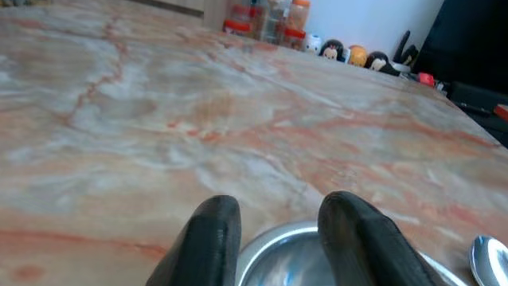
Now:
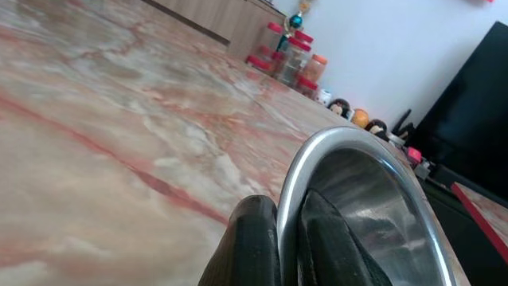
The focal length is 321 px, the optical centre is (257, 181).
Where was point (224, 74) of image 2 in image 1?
[228, 60]
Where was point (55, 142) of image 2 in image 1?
[127, 278]
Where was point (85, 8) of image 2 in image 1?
[44, 27]
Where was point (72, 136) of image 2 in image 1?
[141, 254]
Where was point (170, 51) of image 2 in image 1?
[161, 51]
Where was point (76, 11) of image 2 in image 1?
[37, 37]
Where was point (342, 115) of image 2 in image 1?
[338, 57]
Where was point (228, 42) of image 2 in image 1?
[202, 13]
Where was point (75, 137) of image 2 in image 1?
[145, 254]
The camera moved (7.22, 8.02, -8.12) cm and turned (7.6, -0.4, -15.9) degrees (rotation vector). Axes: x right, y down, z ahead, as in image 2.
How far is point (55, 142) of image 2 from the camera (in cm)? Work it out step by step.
In image 1: (127, 278)
Lens distortion: small
With the camera's turn undone = (127, 278) rotated by (-7.6, 0.4, 15.9) degrees = (96, 284)
Shift in y = 284 - 142 = 142 px
Pixels from centre = 284 - 181 = 103 px
Depth = (focal length × move down - pixels from centre × move ahead) / shift = (321 × 8.02 - 103 × (-8.12)) / 142 = (2574.42 - (-836.36)) / 142 = 3410.78 / 142 = 24.0 cm
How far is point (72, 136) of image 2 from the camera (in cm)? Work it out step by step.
In image 1: (141, 254)
Lens distortion: small
With the camera's turn undone = (141, 254) rotated by (-7.6, 0.4, 15.9) degrees = (118, 264)
Shift in y = 264 - 136 = 128 px
Pixels from centre = 264 - 181 = 83 px
Depth = (focal length × move down - pixels from centre × move ahead) / shift = (321 × 8.02 - 83 × (-8.12)) / 128 = (2574.42 - (-673.96)) / 128 = 3248.38 / 128 = 25.4 cm
